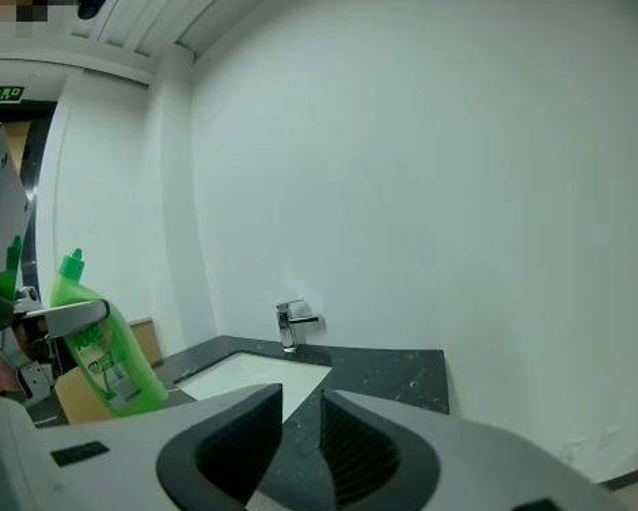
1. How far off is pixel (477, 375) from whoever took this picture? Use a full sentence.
Pixel (477, 375) appears at a camera distance of 48.4cm.
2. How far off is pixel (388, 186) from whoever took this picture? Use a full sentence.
Pixel (388, 186) appears at a camera distance of 61.1cm.
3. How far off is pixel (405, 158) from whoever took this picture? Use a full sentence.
Pixel (405, 158) appears at a camera distance of 58.6cm.
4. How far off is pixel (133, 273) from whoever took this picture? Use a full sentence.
Pixel (133, 273) appears at a camera distance of 98.2cm.
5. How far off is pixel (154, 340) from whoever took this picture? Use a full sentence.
Pixel (154, 340) appears at a camera distance of 95.8cm.
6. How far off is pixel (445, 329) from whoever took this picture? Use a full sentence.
Pixel (445, 329) appears at a camera distance of 53.6cm.
